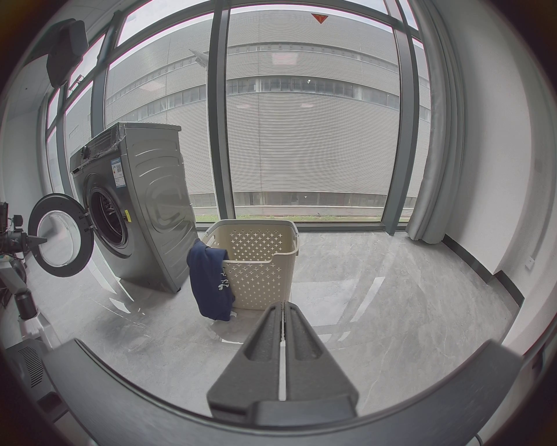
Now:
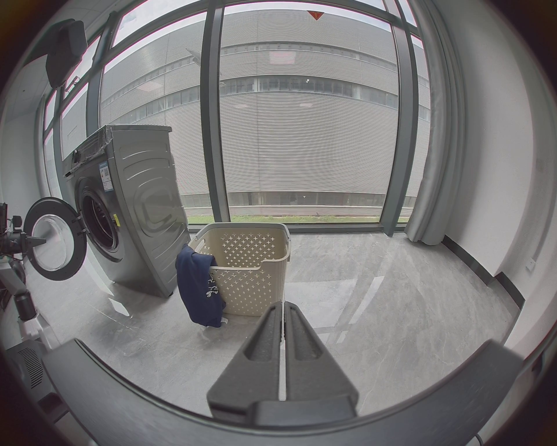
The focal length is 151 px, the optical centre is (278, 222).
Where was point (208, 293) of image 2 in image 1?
[220, 287]
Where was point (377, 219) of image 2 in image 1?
[378, 219]
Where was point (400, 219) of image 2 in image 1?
[401, 219]
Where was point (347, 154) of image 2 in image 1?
[350, 155]
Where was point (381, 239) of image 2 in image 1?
[383, 237]
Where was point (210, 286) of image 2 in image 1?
[222, 279]
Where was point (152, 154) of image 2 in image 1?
[162, 152]
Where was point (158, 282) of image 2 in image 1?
[167, 277]
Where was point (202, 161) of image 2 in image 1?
[206, 161]
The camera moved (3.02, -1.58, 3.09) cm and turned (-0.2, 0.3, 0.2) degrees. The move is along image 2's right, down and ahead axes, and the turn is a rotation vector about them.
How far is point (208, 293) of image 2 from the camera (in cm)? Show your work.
Same point in image 1: (220, 287)
Lens distortion: too large to triangulate
Depth by eye ≈ 44.7 cm
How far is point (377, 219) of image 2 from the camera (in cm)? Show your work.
Same point in image 1: (378, 219)
Lens distortion: too large to triangulate
Depth by eye ≈ 132.8 cm
